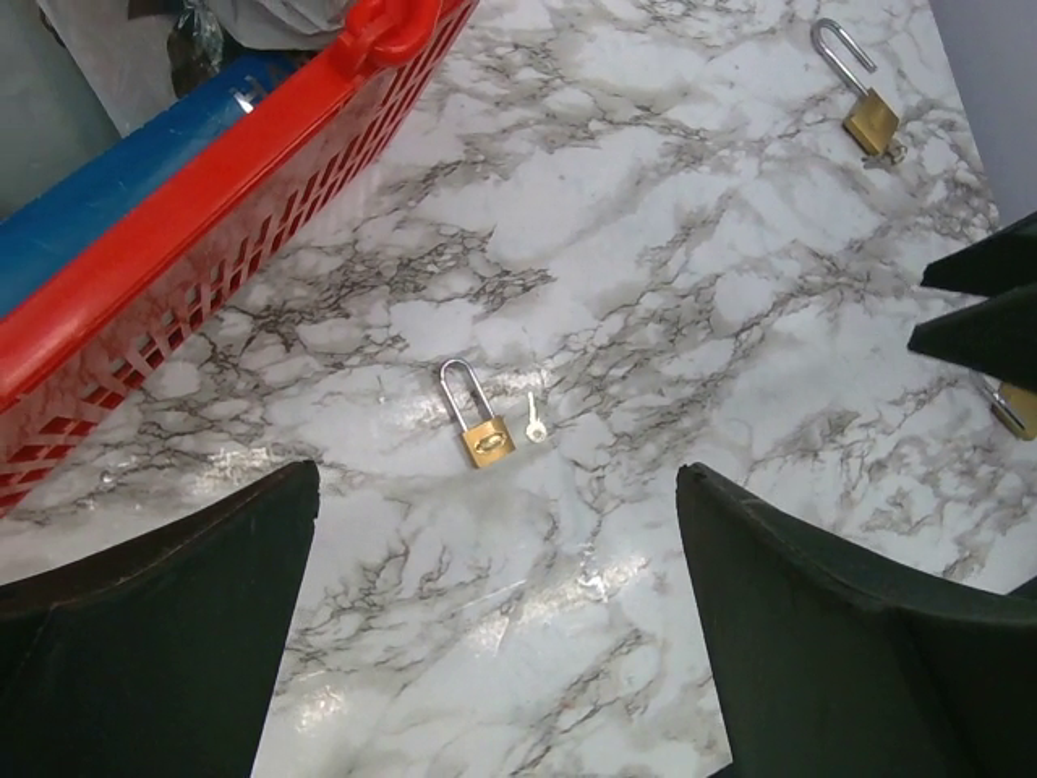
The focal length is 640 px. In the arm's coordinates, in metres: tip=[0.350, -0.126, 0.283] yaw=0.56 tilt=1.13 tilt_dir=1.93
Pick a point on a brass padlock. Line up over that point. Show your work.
Brass padlock: at (488, 441)
Spot straight below the gripper: (353, 513)
Gap right in the picture ≈ 0.082 m
Gap up in the picture ≈ 0.046 m
Picture right, in the arm's axes = (cos(yaw), sin(yaw)) = (cos(0.56), sin(0.56)) = (0.847, 0.531)
Picture up, in the arm's axes = (-sin(yaw), cos(yaw)) = (-0.531, 0.847)
Move = gap right × picture right + gap up × picture up = 0.082 × (0.847, 0.531) + 0.046 × (-0.531, 0.847) = (0.045, 0.083) m
Target = tip + move = (0.350, -0.126) + (0.045, 0.083) = (0.395, -0.043) m
Distance to move = √(0.045² + 0.083²) = 0.094 m
Lined up before moving (within 0.02 m)? 0.094 ≥ 0.02, so no
